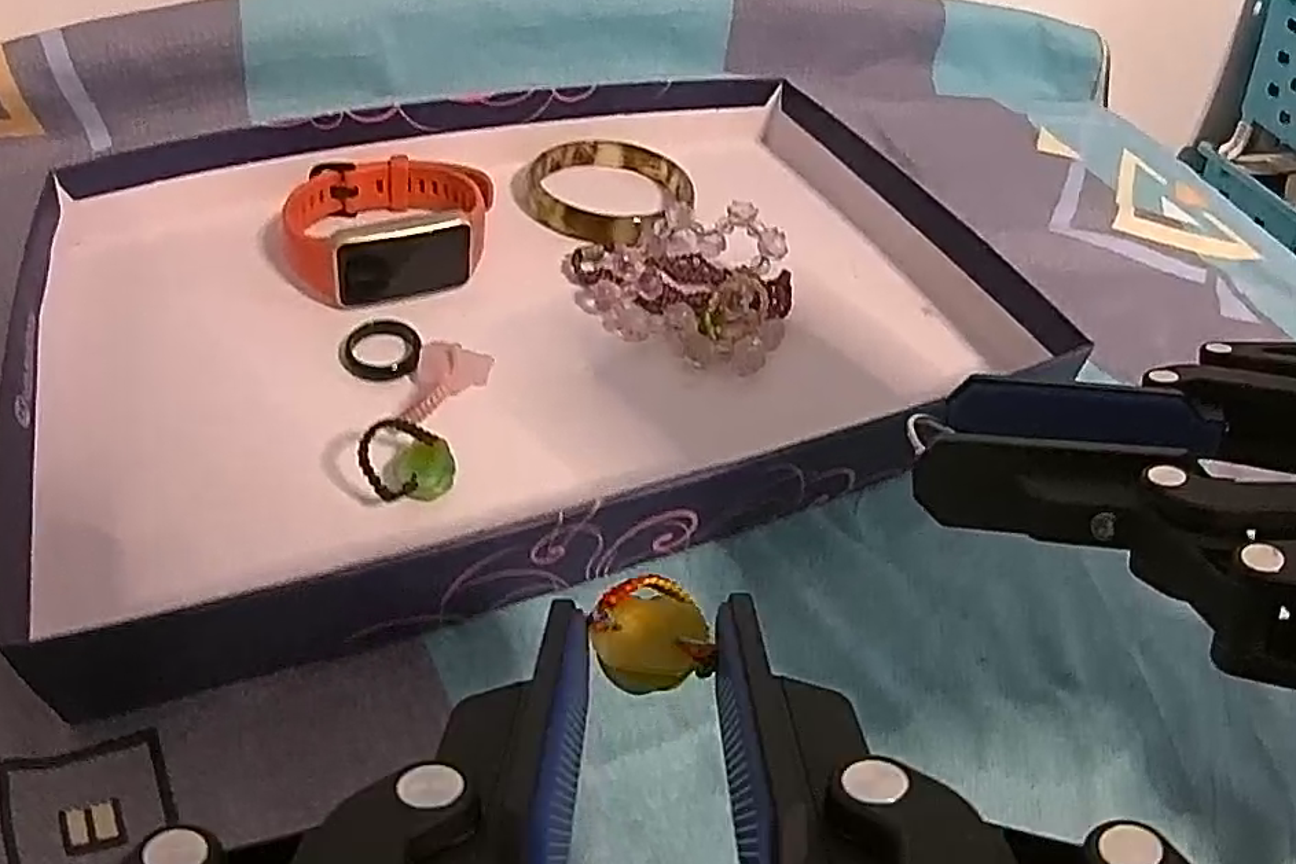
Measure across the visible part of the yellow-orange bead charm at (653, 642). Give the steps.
Actual span ≈ 1.8 cm
Endpoints: (629, 579), (671, 689)
Span in pixels = √((671 − 629)² + (689 − 579)²) = 118 px
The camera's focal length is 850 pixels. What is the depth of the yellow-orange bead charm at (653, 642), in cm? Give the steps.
Distance from the camera = focal length × actual span / span in pixels = 850 × 1.8 / 118 = 13.0 cm
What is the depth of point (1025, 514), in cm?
14.0
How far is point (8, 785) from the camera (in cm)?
12.6
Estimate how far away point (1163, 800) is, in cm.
16.7
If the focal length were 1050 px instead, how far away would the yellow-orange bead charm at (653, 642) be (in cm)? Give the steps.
Distance from the camera = focal length × actual span / span in pixels = 1050 × 1.8 / 118 = 16.0 cm
